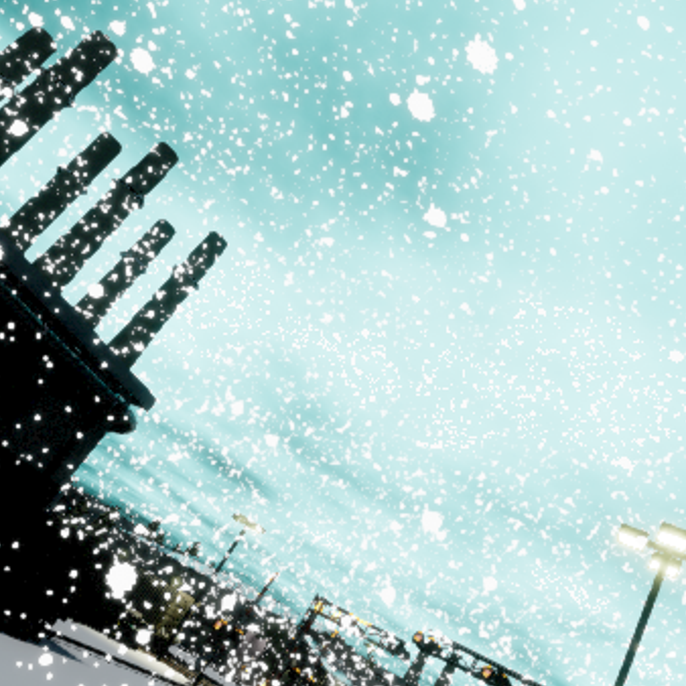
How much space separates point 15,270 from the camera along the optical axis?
2561 cm

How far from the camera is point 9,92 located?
521 inches

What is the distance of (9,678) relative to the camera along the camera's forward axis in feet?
50.6

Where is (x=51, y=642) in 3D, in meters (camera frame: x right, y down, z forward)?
(-11.02, 11.65, 24.45)

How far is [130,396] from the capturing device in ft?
103

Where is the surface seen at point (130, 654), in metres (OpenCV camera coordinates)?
(-10.97, 16.54, 32.96)

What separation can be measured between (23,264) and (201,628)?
59727 millimetres

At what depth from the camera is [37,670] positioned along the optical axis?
59.3ft

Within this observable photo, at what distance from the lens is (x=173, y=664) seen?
40.4 m

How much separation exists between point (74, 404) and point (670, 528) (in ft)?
83.1

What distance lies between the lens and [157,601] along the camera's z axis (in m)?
41.3

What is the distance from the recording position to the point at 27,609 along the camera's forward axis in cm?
2192

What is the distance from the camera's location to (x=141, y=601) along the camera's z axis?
41.6 metres

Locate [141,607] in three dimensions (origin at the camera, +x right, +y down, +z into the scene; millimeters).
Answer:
(-12923, 17529, 41299)
